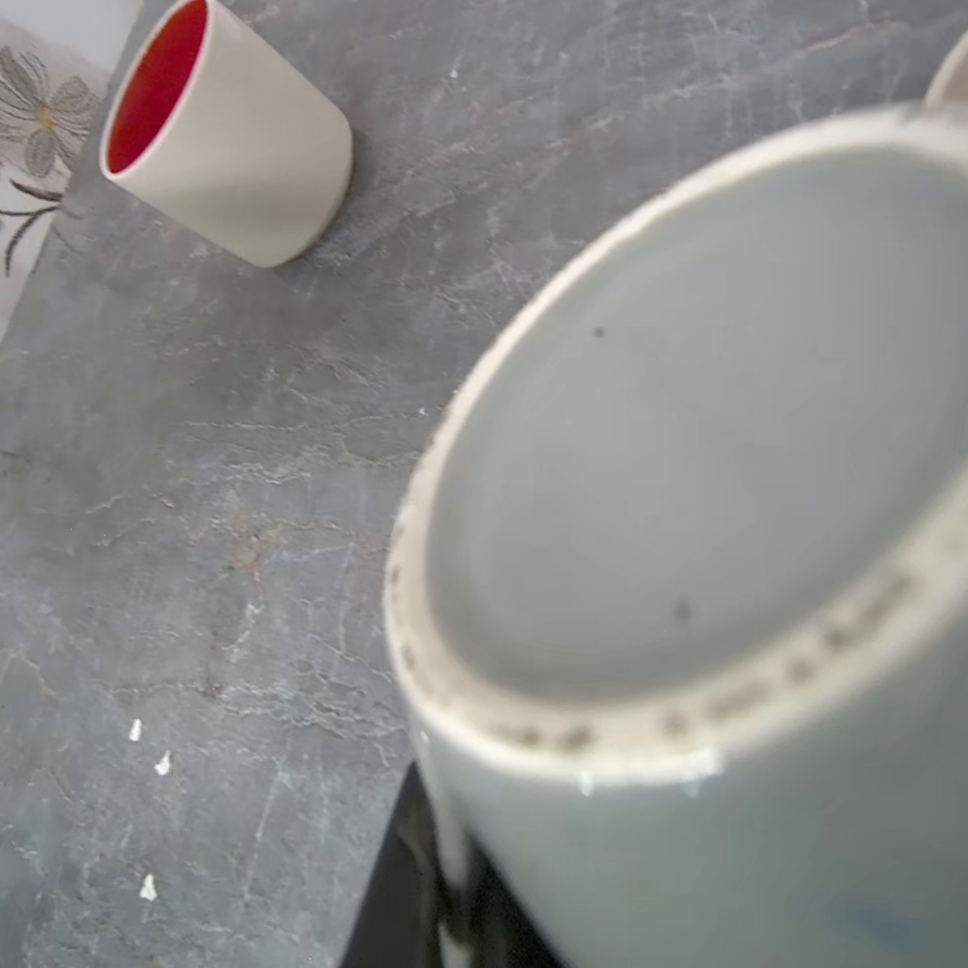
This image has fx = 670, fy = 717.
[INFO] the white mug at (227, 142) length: 0.11 m
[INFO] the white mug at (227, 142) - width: 0.08 m
